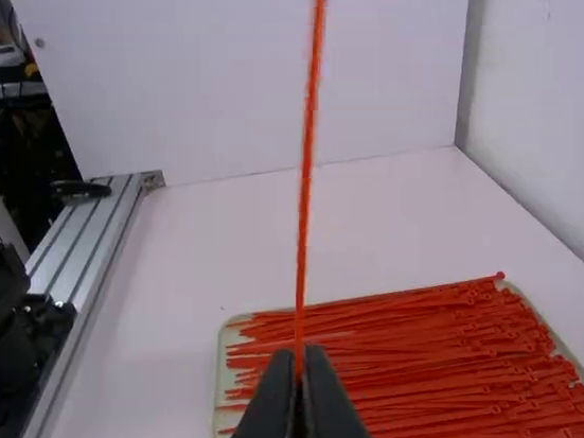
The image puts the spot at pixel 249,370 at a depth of 460 mm.
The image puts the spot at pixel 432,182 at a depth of 767 mm.
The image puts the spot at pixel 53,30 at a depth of 692 mm.
